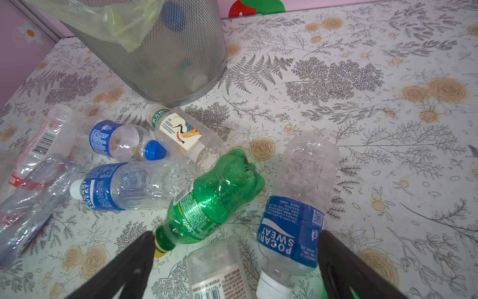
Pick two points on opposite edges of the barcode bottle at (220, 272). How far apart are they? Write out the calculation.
Real size ≈ 5.5 cm
Edges: (188, 281), (243, 267)
Size in pixels = √((243 − 188)² + (281 − 267)²) = 57 px
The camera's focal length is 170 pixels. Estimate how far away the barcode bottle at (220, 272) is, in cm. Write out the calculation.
Depth = focal length × real size ÷ size in pixels = 170 × 5.5 ÷ 57 = 16.4 cm
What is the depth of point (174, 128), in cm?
23.0
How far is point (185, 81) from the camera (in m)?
0.295
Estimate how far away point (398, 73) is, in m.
0.271
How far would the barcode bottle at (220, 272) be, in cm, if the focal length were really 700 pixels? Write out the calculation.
Depth = focal length × real size ÷ size in pixels = 700 × 5.5 ÷ 57 = 67.5 cm
